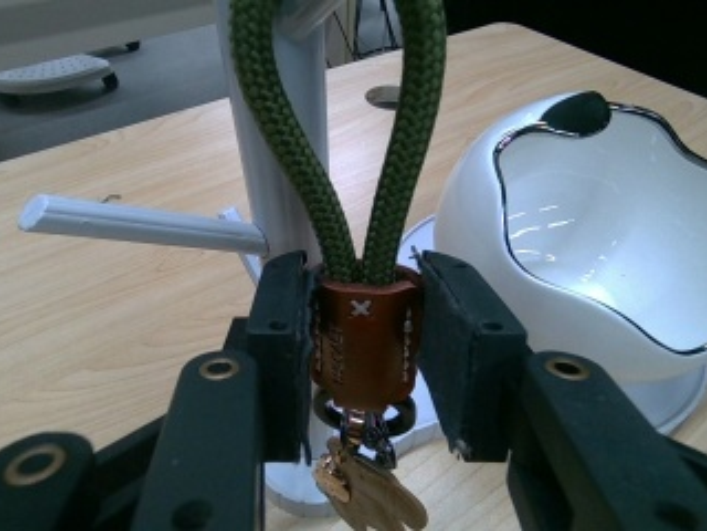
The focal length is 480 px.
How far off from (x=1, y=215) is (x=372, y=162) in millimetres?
277

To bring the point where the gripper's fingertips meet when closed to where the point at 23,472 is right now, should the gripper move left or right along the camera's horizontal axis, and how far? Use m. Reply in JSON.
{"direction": "left", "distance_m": 0.039}

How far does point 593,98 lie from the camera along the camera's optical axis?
0.21 metres

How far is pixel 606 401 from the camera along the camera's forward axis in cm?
6.5

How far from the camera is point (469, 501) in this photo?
0.685 ft

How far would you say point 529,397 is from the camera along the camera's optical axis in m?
0.07

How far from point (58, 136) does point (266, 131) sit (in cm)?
185.7

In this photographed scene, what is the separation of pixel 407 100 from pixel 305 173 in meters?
0.02

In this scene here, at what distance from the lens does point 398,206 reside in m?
0.09

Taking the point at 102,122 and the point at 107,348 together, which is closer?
the point at 107,348

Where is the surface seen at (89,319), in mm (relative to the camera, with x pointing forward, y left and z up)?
(263, 152, -31)

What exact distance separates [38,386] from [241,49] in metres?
0.23

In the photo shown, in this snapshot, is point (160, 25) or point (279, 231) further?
point (160, 25)

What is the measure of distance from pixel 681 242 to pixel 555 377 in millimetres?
170

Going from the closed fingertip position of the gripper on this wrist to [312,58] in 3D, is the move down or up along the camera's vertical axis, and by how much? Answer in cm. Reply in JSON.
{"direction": "up", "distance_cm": 4.5}

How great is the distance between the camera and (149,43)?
2173mm

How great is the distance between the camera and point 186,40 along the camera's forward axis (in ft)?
7.19

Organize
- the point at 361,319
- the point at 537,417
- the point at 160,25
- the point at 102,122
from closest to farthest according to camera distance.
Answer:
the point at 537,417, the point at 361,319, the point at 160,25, the point at 102,122

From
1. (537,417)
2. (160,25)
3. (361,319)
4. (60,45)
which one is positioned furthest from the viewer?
(160,25)

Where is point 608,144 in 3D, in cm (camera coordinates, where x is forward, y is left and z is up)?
(24.7, -12.6, 6.0)

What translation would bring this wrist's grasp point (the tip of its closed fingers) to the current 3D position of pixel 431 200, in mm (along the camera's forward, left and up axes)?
(239, -55, 55)

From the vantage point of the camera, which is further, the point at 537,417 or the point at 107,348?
the point at 107,348

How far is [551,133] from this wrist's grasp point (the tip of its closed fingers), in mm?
140

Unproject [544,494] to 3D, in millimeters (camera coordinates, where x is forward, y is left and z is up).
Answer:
(71, -27, -33)

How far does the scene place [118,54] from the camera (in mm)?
2072

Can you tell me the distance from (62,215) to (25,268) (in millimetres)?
264

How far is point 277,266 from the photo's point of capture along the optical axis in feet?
0.31
